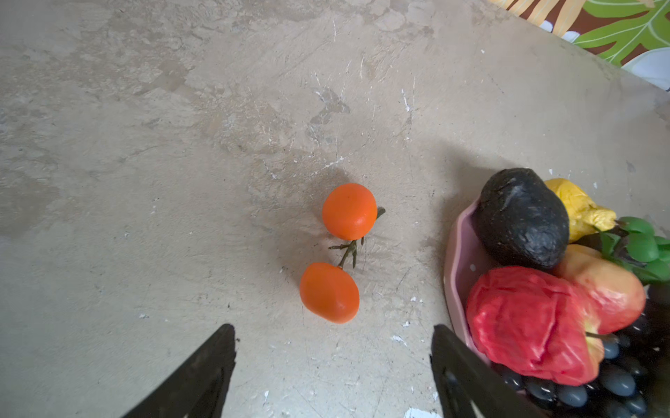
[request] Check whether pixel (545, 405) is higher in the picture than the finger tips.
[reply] no
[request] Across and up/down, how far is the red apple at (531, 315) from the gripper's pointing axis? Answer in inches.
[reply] right 4.8 and down 1.3
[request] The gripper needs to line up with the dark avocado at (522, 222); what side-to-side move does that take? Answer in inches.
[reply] right 5.6
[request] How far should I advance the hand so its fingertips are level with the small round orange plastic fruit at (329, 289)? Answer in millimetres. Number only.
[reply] 49
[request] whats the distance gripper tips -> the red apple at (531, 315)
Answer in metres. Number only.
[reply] 0.133
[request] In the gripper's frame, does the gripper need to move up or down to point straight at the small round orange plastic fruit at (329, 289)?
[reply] down
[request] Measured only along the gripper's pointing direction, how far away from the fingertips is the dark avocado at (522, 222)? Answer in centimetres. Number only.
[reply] 8.8
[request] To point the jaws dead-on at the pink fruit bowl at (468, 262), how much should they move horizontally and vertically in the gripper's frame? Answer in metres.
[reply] right 0.123 and down 0.048
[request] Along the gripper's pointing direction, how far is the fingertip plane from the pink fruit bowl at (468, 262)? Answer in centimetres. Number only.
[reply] 10.4
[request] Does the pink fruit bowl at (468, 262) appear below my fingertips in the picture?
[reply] no
